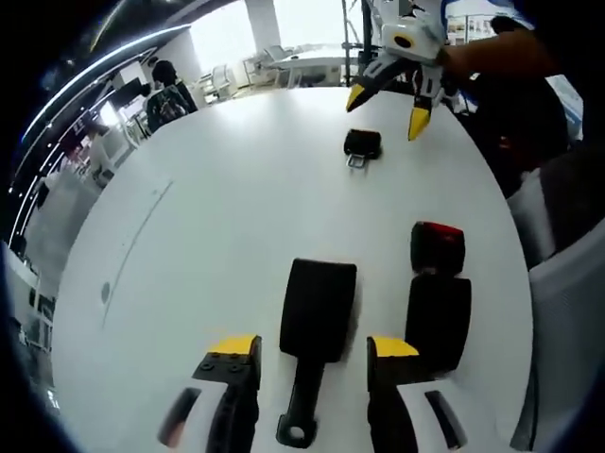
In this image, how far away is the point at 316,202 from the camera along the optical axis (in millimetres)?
226

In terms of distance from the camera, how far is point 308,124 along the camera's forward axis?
0.334 metres

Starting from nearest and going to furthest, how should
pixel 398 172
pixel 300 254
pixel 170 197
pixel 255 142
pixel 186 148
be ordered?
pixel 300 254 < pixel 398 172 < pixel 170 197 < pixel 255 142 < pixel 186 148

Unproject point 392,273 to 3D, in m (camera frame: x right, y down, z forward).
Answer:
(0.075, 0.030, 0.172)

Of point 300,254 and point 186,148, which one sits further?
point 186,148

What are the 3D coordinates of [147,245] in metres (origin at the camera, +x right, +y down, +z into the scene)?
(-0.250, 0.008, 0.231)

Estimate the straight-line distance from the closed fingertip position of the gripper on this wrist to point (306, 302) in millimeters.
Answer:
29

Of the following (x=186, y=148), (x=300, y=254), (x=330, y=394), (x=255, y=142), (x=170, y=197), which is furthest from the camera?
(x=186, y=148)

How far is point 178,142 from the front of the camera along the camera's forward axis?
0.422 m

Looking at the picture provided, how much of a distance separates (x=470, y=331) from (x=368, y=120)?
37.4 cm

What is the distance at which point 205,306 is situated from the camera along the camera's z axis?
0.577 feet

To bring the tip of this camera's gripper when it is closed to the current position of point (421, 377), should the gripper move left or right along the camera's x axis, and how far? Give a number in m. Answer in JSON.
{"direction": "right", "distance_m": 0.040}

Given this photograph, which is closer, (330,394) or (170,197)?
(330,394)

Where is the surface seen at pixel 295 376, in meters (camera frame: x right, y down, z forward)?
(-0.013, 0.110, 0.136)

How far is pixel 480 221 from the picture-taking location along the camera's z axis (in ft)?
0.607

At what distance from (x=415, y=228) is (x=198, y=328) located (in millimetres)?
231

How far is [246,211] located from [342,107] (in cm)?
33.1

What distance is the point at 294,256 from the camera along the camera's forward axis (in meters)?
0.194

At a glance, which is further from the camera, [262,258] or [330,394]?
[262,258]

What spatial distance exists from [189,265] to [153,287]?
6.8 cm

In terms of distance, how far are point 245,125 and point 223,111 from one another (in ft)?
0.686

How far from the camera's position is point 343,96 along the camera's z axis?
1.353ft

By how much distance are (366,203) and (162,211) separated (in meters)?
0.315

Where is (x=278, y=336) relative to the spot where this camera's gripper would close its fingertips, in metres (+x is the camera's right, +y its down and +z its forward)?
(-0.032, 0.023, 0.040)

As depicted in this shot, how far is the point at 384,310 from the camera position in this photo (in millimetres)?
156

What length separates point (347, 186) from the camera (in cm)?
23.4

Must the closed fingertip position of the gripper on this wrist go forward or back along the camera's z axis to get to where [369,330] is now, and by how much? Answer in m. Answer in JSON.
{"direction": "forward", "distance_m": 0.034}
